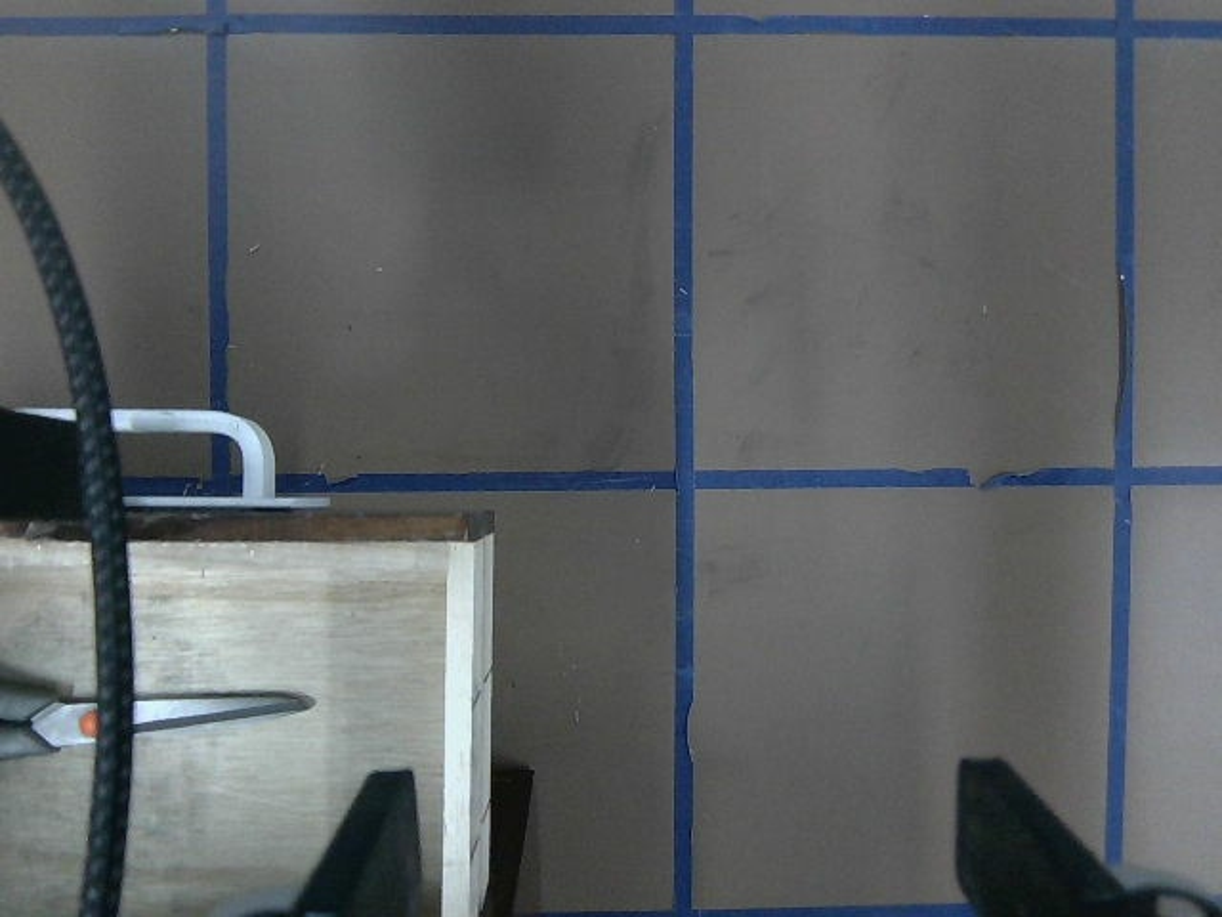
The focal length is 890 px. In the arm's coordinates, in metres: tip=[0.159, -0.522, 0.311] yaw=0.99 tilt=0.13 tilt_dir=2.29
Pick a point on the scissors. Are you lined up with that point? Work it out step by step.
Scissors: pixel (41, 725)
Going straight down, the gripper lands at: (622, 584)
Offset right in the image ≈ -0.234 m
Offset up in the image ≈ -0.037 m
Image right, in the arm's axes = (cos(yaw), sin(yaw)) = (cos(0.99), sin(0.99)) = (0.549, 0.836)
Image up, in the arm's axes = (-sin(yaw), cos(yaw)) = (-0.836, 0.549)
Move = offset right · image right + offset up · image up = -0.234 · (0.549, 0.836) + (-0.037) · (-0.836, 0.549) = (-0.098, -0.216) m
New position = tip + move = (0.159, -0.522) + (-0.098, -0.216) = (0.061, -0.738) m
Distance to move = √((-0.098)² + (-0.216)²) = 0.237 m
Lined up (within 0.02 m)? 0.237 ≥ 0.02, so no
